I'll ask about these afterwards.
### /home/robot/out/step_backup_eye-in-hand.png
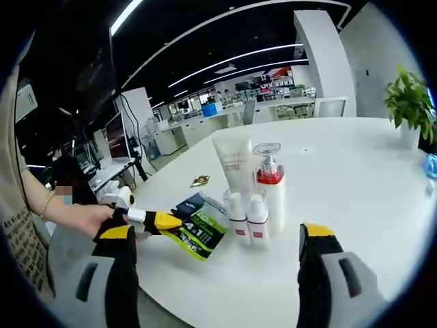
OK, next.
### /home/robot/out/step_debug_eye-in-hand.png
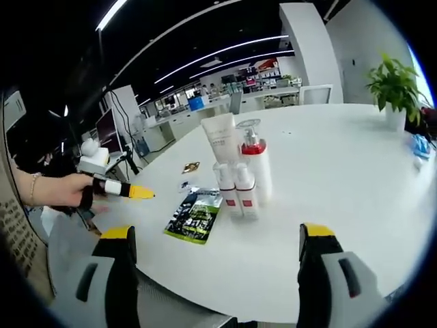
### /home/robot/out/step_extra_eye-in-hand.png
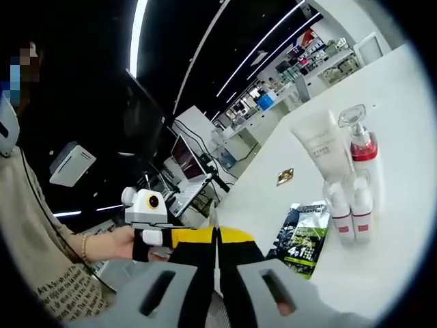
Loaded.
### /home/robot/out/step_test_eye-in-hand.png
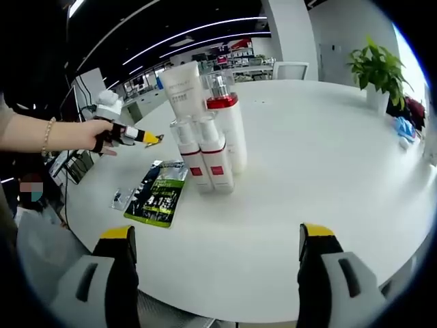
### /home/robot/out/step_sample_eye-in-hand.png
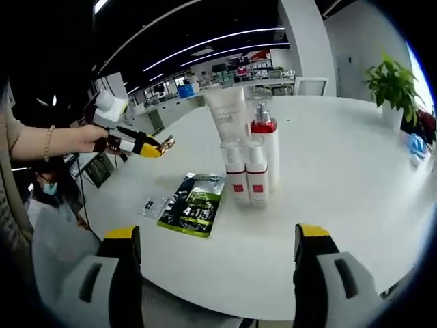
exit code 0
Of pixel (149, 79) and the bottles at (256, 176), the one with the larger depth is pixel (149, 79).
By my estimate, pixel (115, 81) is 316.7cm from the camera.
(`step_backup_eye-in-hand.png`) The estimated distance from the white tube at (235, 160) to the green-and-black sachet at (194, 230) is 14.2cm.
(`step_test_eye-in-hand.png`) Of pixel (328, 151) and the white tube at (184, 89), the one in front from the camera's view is the white tube at (184, 89).
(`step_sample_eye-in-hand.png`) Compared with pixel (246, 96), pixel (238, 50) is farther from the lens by 210.5cm.
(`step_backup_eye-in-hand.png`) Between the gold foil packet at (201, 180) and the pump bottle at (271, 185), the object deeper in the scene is the gold foil packet.
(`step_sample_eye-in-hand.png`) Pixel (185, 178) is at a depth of 35.6cm.
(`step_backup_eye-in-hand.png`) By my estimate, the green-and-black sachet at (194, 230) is 23.4cm from the camera.
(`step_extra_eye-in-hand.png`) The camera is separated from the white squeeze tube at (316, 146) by 14.1cm.
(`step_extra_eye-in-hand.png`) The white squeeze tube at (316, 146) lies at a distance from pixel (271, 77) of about 590.5cm.
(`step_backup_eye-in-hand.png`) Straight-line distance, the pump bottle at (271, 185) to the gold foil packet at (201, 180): 35.6cm.
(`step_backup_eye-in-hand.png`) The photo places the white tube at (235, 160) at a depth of 21.6cm.
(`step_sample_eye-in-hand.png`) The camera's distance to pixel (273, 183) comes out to 24.1cm.
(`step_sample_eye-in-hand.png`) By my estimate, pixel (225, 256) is 17.5cm from the camera.
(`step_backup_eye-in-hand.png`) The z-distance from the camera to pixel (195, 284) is 17.7cm.
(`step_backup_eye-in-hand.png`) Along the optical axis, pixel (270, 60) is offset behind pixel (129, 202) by 393.3cm.
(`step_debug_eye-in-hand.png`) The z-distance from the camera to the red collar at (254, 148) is 22.2cm.
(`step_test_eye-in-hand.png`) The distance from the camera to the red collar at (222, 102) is 16.8cm.
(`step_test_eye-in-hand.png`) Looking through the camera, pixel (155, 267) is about 14.1cm away.
